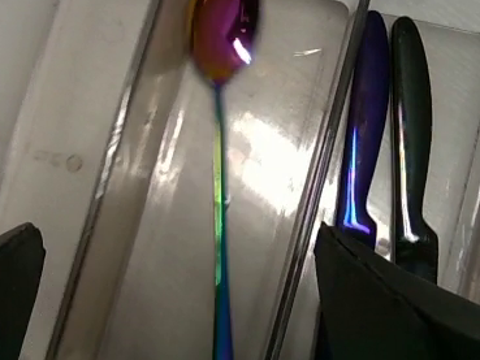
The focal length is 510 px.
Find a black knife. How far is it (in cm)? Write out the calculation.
Pixel: (414, 238)
Edge pixels: (391, 150), (429, 149)
Span in pixels = √((429 - 391)² + (150 - 149)²) = 38 px
Actual span ≈ 1.6 cm
Distance = focal length · actual span / span in pixels = 510 · 1.6 / 38 = 21.5 cm
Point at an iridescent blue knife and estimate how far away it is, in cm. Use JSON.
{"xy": [371, 81], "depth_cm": 23.7}
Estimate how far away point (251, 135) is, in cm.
24.9
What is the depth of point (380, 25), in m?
0.241
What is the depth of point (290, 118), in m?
0.247
